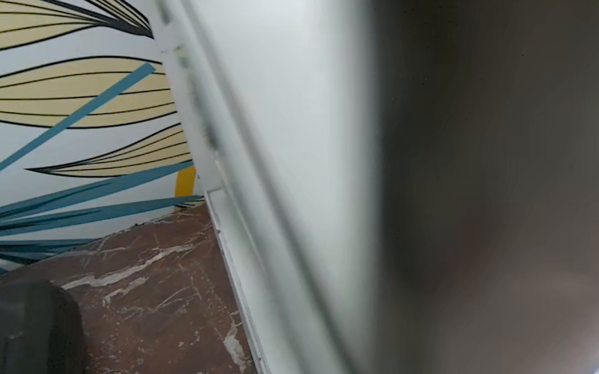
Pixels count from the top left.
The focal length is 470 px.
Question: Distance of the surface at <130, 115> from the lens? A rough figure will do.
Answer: 18 in

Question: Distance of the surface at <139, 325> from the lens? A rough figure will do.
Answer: 17 in

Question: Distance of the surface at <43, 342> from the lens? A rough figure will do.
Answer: 14 in

